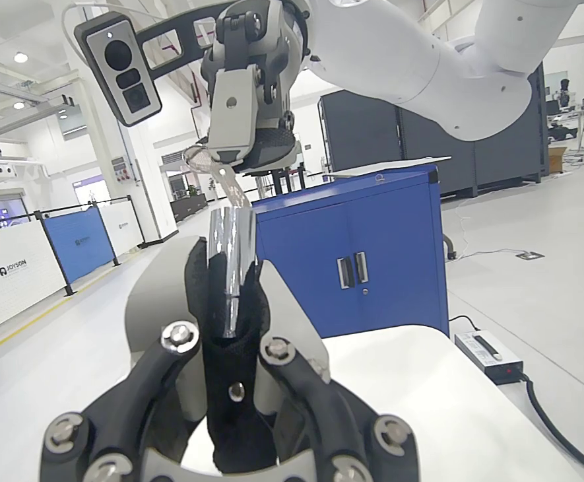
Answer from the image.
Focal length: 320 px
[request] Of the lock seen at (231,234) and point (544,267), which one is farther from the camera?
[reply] point (544,267)
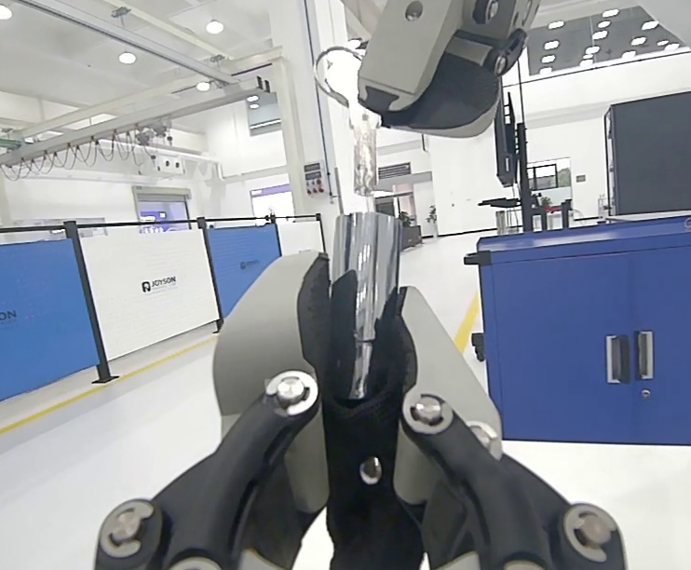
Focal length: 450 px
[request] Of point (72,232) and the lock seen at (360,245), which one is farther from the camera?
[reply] point (72,232)
